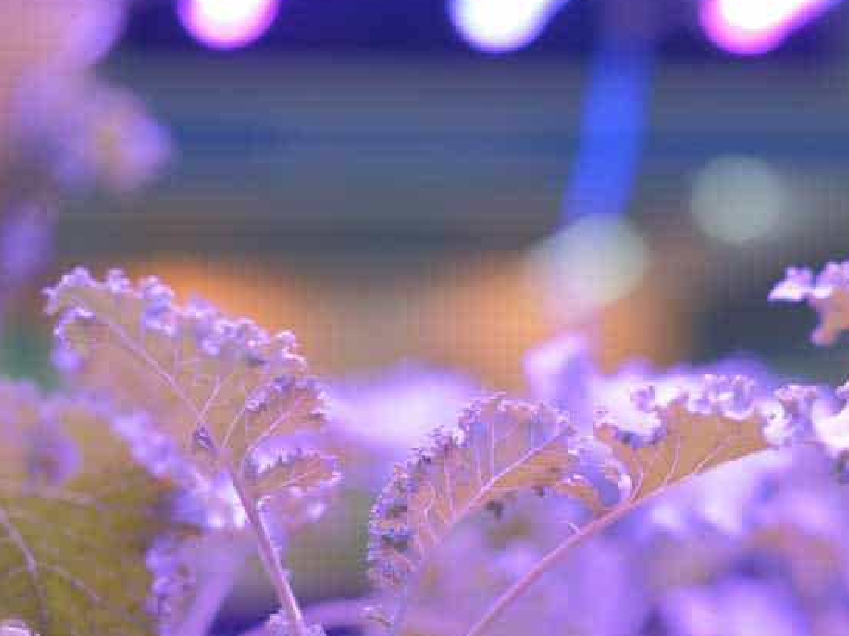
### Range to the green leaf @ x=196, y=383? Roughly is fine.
25 centimetres

